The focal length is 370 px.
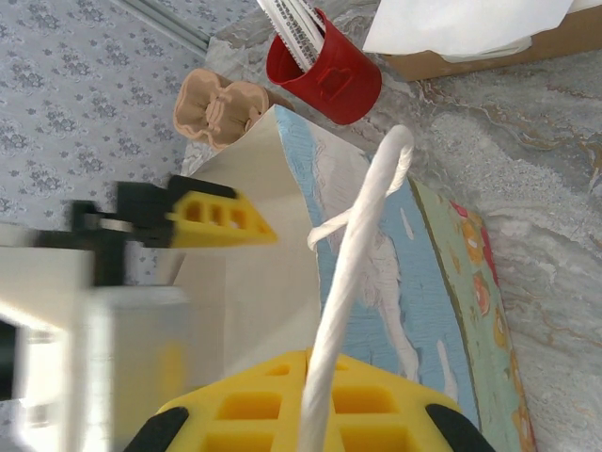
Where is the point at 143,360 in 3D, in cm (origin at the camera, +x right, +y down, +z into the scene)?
(-4.1, 3.4, 9.3)

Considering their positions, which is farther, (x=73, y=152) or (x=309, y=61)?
(x=73, y=152)

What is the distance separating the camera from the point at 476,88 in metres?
0.384

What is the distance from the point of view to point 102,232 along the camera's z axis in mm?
148

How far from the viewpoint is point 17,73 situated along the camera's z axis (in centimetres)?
64.1

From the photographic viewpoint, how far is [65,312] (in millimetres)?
90

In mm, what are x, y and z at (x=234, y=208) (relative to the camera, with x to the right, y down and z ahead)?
(-34, -9, 188)

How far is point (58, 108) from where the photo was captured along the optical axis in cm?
68.7

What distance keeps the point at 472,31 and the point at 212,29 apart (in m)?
0.675

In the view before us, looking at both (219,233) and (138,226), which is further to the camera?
(219,233)

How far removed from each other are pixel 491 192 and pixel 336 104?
20.7cm

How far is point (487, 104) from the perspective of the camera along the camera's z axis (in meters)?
0.373

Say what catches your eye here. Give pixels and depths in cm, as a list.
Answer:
- bag handle (362, 235): 5.6 cm

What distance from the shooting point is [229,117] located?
1.747ft

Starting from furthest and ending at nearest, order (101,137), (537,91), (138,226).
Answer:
(101,137)
(537,91)
(138,226)

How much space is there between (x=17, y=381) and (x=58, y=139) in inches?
27.24

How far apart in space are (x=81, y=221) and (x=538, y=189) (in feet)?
1.152

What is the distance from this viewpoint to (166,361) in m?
0.098
